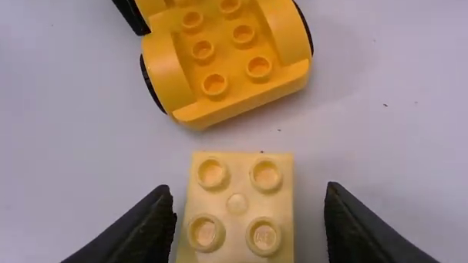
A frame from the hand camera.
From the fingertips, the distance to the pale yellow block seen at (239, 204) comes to 0.8 cm.
